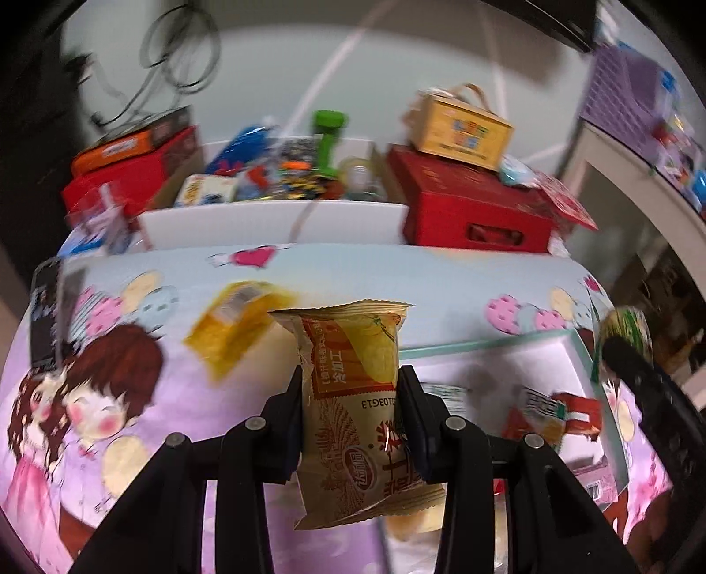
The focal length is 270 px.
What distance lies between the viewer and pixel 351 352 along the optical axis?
3.82 inches

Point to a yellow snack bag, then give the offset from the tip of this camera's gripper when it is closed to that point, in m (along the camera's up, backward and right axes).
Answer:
[238, 326], offset (0.016, -0.086, -0.096)

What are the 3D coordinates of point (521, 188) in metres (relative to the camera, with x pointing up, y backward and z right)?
(0.275, -0.513, 0.405)

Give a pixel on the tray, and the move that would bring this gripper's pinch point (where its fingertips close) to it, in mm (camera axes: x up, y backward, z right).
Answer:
(486,348), offset (-12, -125, 140)

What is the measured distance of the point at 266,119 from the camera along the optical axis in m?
0.429

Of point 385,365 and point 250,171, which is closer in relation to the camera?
point 385,365

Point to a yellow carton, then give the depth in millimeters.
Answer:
(463, 129), 444 millimeters

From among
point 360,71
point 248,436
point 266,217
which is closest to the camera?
point 248,436

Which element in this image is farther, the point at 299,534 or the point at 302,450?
the point at 299,534

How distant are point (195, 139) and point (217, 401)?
59.0cm

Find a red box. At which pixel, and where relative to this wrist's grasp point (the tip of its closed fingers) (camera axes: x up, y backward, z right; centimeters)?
(477, 207), offset (20.1, -28.3, 21.7)

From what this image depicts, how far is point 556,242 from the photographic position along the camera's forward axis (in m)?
0.540

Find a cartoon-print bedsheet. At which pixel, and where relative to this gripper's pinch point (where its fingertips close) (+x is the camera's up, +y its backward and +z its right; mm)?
(132, 375), offset (-38, -69, -220)

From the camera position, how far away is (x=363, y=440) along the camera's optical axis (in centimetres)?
8.4

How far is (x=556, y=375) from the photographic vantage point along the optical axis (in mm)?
254

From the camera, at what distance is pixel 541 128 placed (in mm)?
497

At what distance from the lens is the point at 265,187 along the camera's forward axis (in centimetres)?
44.9

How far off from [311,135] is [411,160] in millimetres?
240

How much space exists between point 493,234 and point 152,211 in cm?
58.0

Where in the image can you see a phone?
[46,322]

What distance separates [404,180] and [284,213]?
247 millimetres

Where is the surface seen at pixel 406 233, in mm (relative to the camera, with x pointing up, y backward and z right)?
(125, -465, 97)

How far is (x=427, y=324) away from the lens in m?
0.287
